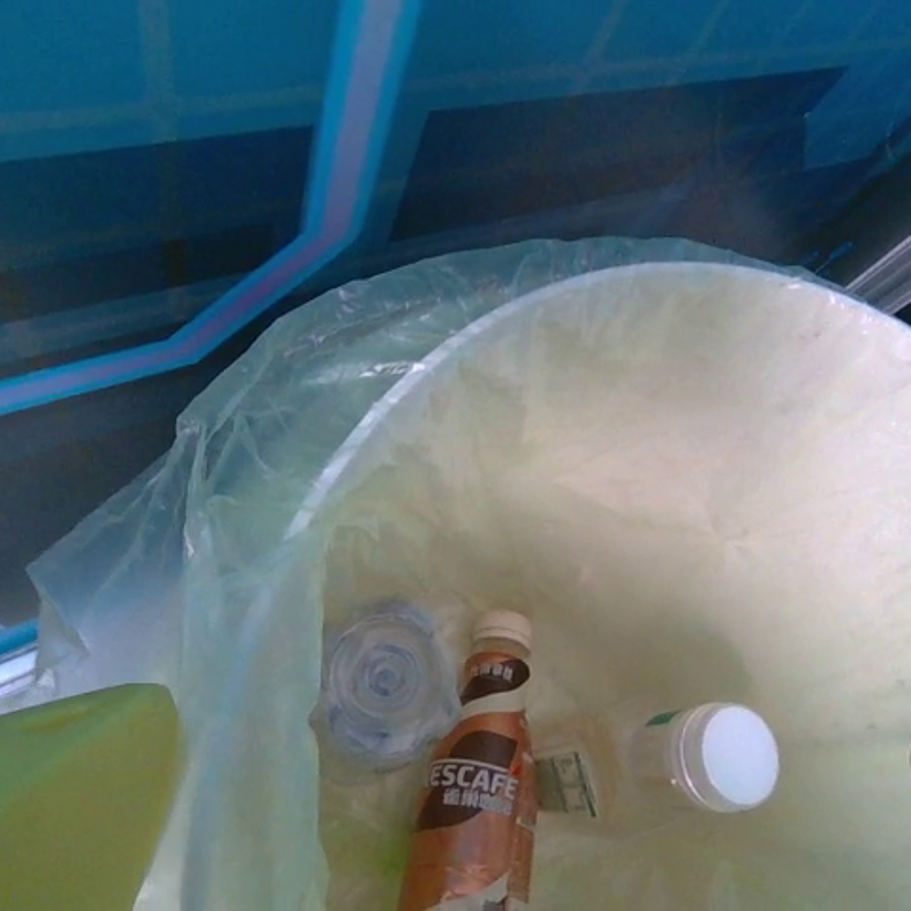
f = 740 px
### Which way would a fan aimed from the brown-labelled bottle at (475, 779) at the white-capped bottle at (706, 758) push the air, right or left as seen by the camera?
right

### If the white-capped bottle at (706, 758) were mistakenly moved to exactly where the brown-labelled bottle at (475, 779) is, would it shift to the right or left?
left

